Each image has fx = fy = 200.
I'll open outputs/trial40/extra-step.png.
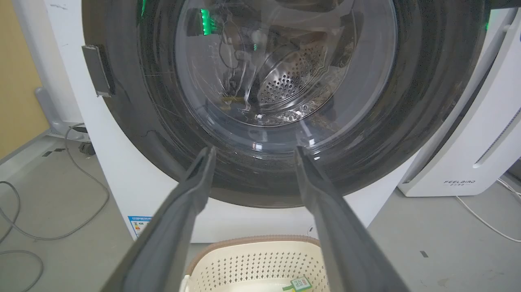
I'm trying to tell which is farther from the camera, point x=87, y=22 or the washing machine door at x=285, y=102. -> washing machine door at x=285, y=102
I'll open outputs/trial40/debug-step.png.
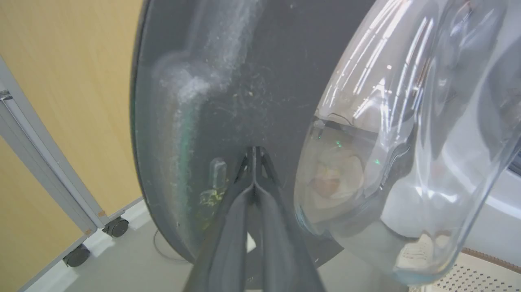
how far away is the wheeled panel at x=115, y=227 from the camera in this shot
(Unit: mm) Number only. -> 675
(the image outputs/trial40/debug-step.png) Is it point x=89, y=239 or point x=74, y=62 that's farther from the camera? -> point x=89, y=239
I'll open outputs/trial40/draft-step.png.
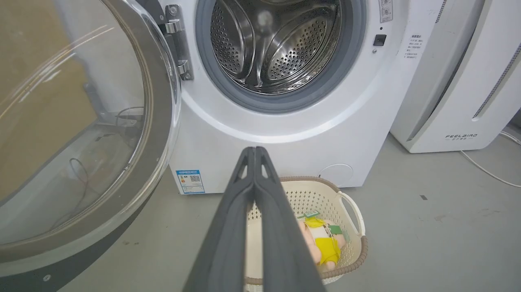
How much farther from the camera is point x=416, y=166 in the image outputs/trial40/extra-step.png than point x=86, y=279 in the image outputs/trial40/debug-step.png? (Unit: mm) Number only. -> 136
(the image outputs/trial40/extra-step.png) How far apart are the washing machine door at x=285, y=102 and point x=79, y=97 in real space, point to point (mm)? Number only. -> 315
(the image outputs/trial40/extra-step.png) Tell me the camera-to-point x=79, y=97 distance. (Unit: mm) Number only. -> 281
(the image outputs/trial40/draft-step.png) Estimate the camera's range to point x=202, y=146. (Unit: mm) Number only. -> 521
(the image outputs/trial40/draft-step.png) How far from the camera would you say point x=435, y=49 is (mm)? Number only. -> 647
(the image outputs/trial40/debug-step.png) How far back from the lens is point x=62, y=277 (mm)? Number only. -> 566
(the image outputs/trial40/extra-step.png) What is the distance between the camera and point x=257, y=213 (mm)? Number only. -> 447
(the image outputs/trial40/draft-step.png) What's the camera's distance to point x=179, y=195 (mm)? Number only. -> 679
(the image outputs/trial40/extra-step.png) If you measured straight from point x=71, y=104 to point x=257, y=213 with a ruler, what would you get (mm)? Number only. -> 912
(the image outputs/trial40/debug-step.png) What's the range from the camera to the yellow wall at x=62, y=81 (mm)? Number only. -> 462
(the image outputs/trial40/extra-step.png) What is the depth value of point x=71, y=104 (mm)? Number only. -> 803
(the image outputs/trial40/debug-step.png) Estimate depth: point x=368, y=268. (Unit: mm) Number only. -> 515
